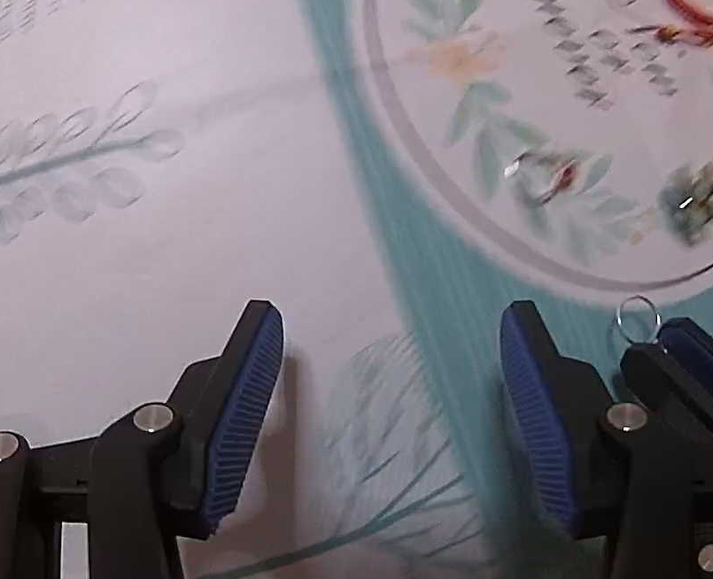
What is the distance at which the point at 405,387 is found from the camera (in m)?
0.15

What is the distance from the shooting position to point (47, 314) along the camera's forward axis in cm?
14.0

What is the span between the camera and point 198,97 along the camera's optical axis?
152mm

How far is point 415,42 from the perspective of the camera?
0.17 metres

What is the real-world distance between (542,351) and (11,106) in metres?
0.17

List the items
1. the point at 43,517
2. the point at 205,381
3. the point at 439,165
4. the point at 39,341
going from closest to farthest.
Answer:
1. the point at 43,517
2. the point at 205,381
3. the point at 39,341
4. the point at 439,165

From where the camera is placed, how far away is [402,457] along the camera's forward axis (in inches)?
5.98

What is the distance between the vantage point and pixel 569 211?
6.58 inches

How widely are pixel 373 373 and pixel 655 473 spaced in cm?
9.3

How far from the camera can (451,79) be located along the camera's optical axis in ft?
0.54

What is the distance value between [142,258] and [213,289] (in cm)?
2.2

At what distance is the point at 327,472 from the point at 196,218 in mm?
80

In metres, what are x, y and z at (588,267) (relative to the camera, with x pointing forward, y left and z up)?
(0.166, -0.075, 0.005)

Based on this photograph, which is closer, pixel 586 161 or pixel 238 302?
pixel 238 302

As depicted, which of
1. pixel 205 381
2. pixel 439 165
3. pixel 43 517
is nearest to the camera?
pixel 43 517

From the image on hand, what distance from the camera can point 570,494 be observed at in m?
0.07

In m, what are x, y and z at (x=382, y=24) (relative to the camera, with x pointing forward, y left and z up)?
(0.164, -0.008, 0.087)

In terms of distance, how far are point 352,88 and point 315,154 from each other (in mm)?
25

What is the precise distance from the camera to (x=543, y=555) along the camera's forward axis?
15.5 cm

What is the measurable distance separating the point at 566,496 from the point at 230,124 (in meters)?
0.13

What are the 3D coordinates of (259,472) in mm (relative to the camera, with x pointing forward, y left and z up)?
(145, 27, -52)

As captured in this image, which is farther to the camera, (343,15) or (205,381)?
(343,15)
